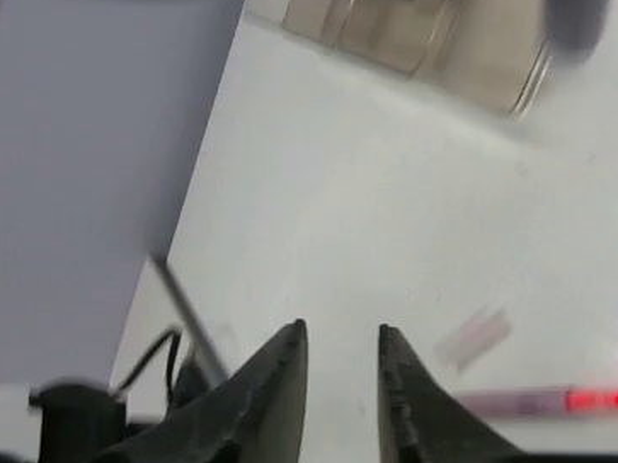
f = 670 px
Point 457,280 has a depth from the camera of 12.6 inches.
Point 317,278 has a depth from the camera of 17.4 inches.
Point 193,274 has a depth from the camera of 25.5 inches.
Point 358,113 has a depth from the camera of 17.1 inches.
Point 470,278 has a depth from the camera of 12.3 inches.
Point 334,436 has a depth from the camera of 15.3 inches.
